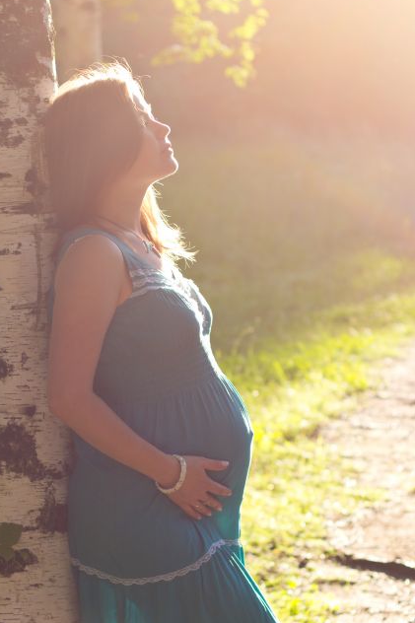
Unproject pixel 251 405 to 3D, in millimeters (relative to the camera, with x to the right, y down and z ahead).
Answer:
(349, 741, 8040)

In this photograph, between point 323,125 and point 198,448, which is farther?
point 323,125

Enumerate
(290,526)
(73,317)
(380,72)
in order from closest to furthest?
1. (73,317)
2. (290,526)
3. (380,72)

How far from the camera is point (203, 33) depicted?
936 cm

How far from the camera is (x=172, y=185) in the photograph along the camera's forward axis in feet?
62.7

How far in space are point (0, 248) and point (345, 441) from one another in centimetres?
491

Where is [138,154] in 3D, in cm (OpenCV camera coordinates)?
(-18, -40, 265)

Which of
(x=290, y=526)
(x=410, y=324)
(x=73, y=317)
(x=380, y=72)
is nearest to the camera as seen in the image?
(x=73, y=317)

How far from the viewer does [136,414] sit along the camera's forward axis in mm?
2546

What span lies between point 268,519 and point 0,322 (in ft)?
10.7

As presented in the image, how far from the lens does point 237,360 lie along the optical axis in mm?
9425

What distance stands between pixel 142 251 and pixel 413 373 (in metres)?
6.73

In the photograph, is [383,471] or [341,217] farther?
[341,217]

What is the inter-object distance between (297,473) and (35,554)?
3973 mm

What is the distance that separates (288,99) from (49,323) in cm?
2643

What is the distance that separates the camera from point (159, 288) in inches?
99.7

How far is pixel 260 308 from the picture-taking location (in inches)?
500

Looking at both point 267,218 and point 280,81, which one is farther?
point 280,81

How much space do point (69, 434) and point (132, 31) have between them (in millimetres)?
18146

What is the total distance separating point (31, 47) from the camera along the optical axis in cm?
257

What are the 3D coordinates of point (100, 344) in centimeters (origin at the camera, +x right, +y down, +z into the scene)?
(-25, 8, 242)

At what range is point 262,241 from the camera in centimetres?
1769

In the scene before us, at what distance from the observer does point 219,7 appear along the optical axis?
27.2 feet
